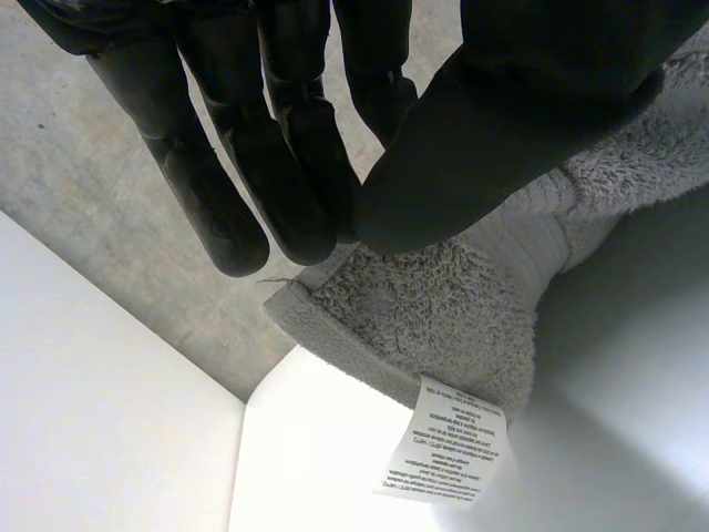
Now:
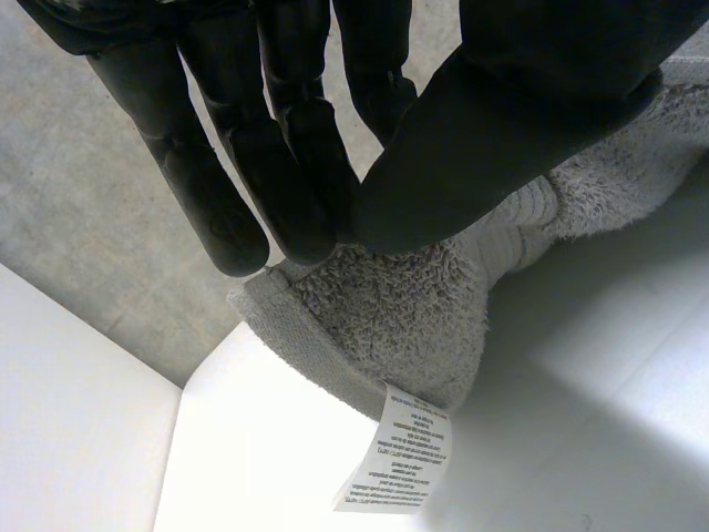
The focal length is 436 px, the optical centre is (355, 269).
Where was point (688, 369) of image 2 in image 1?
out of view
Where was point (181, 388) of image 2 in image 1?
[244, 403]
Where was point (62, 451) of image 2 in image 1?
[142, 461]
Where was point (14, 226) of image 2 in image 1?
[99, 244]
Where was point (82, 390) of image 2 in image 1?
[157, 402]
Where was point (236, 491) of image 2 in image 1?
[312, 512]
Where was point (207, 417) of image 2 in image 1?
[274, 433]
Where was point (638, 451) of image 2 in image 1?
out of view
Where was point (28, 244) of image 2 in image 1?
[109, 260]
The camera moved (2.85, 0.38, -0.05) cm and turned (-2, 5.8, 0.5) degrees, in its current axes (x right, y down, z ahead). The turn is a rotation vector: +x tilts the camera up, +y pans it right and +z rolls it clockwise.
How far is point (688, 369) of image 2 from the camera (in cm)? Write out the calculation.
Same point in image 1: out of view, so can't triangulate
Depth ≈ 15.6 cm
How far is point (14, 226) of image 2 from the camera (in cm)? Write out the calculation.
Same point in image 1: (99, 244)
Lens distortion: small
With the camera's turn undone = (99, 244) rotated by (2, -5.8, -0.5) degrees = (35, 229)
Disparity in x = 35 − 14 = 21 px
Pixels from centre = 35 − 355 = -320 px
Depth = (focal length × move right − pixels from centre × move ahead) / disparity = (436 × 2.85 − (-320) × (-0.05)) / 21 = (1242.6 − 16) / 21 = 1226.6 / 21 = 58.4 cm
